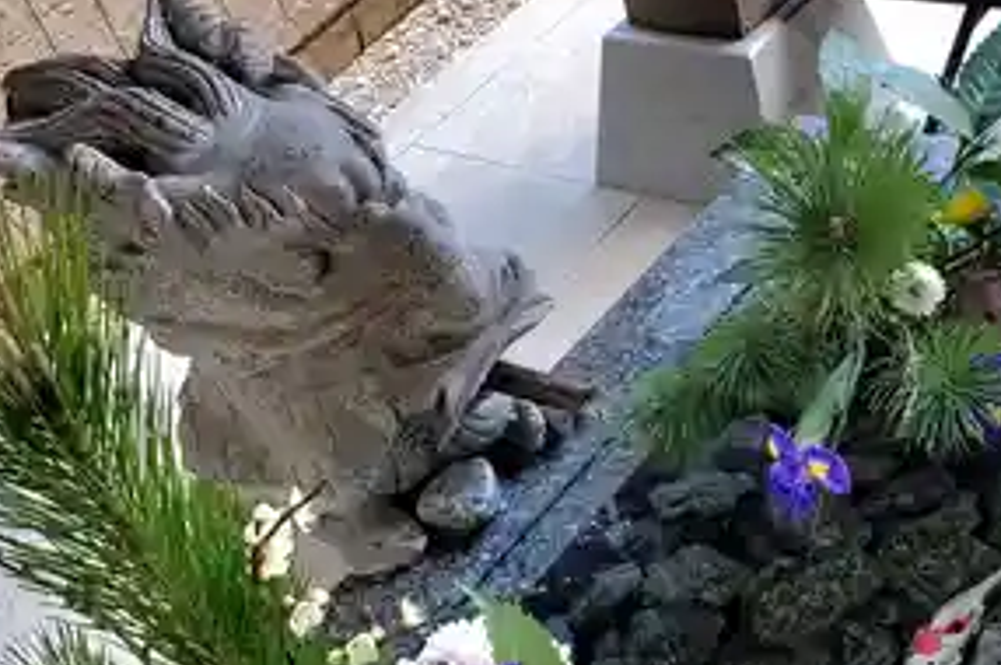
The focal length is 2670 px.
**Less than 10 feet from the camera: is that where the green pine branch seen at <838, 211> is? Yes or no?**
Yes

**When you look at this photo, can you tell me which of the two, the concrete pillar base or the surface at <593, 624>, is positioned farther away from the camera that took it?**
The concrete pillar base

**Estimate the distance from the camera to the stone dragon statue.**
6.7 feet

